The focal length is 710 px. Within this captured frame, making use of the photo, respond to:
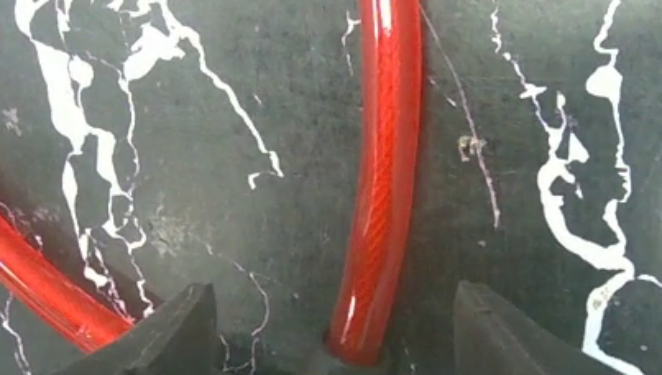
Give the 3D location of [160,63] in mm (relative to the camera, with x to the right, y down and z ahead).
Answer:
(-44, -32, 187)

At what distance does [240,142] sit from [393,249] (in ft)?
0.162

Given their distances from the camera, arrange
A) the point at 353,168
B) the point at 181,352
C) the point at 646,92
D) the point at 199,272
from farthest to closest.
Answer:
the point at 199,272
the point at 353,168
the point at 646,92
the point at 181,352

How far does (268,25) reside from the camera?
0.571 ft

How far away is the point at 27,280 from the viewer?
0.667ft

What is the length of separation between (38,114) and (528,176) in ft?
0.448

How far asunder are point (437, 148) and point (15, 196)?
129 mm

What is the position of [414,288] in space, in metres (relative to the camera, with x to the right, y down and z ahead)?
(0.021, 0.025, 0.175)

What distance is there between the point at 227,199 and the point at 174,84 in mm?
33

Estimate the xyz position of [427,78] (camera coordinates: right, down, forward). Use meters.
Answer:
(0.022, -0.025, 0.163)

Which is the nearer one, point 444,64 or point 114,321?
point 444,64

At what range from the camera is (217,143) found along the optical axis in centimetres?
18.6

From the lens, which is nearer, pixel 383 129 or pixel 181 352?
pixel 181 352

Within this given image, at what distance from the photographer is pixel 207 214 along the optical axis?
19.2 centimetres

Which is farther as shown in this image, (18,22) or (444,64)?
(18,22)

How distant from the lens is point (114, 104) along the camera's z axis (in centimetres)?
19.5

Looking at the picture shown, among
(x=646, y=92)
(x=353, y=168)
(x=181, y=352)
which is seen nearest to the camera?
(x=181, y=352)

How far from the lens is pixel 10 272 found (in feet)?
0.673

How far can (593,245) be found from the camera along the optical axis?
15.8 centimetres

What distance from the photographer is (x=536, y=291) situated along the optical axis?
16.4cm

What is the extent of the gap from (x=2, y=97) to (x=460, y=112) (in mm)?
133

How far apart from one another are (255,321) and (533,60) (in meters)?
0.099

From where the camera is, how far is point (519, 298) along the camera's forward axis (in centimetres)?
16.6
